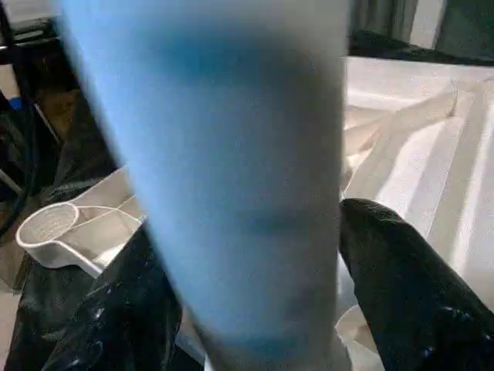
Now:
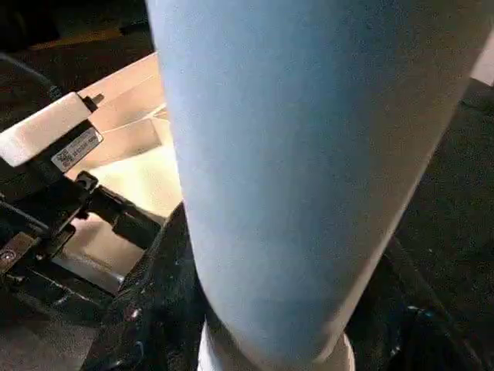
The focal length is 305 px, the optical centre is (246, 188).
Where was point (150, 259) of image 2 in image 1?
on the gripper
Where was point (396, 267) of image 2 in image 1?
on the gripper
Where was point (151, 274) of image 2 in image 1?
on the gripper
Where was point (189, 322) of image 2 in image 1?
on the gripper
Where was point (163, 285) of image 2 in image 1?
on the gripper
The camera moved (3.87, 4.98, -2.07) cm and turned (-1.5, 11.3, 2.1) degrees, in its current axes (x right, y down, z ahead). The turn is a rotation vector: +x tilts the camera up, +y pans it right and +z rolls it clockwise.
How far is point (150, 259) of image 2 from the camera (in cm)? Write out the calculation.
In image 1: it moves with the camera, so can't triangulate
Estimated depth ≈ 7.0 cm
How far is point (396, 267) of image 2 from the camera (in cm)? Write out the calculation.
In image 1: it moves with the camera, so can't triangulate
Estimated depth ≈ 7.1 cm
